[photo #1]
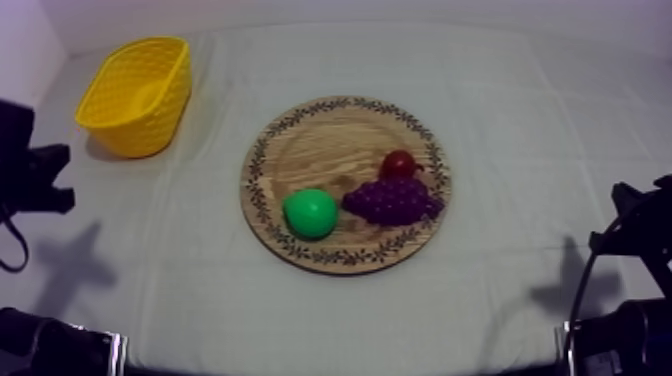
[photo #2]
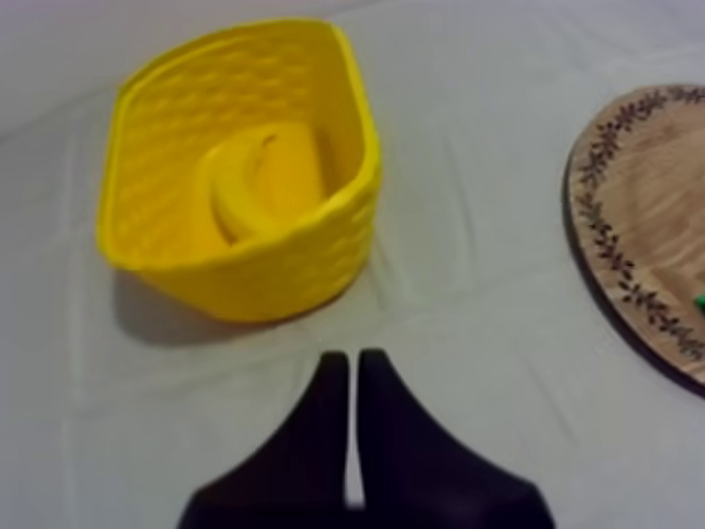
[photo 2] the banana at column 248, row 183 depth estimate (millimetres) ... 472
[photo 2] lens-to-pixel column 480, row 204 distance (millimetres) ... 437
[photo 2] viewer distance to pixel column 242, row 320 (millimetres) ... 396
